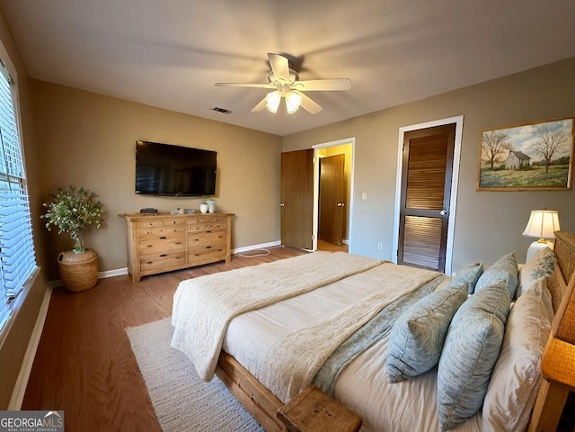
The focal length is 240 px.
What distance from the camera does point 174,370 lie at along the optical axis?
1.64 metres

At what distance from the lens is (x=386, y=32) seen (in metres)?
1.96

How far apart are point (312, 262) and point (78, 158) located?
10.8ft

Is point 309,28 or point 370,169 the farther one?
point 370,169

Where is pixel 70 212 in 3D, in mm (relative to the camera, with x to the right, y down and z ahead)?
(-2515, -36, 2727)

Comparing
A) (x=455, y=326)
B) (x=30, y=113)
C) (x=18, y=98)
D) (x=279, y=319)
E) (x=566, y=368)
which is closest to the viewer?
(x=566, y=368)

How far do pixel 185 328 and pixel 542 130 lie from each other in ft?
12.6

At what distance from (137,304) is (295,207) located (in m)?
3.28

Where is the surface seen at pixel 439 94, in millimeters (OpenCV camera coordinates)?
(2017, -1601, 3115)

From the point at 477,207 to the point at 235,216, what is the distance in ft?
12.7

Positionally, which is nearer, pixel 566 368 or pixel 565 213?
pixel 566 368

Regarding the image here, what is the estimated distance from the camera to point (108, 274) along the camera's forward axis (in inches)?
132

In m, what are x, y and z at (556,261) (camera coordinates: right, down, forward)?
(1.47, 0.25, 1.29)

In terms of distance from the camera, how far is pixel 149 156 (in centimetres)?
354

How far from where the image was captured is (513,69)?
8.21 feet

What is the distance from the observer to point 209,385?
152 centimetres

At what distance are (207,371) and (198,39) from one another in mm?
2535

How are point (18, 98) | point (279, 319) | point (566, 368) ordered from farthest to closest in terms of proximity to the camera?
point (18, 98)
point (279, 319)
point (566, 368)

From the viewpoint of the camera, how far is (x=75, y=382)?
1.50 m

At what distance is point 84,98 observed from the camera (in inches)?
121

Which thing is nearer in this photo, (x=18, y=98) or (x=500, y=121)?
(x=18, y=98)

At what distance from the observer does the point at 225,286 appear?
1.67m

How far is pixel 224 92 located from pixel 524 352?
344 cm
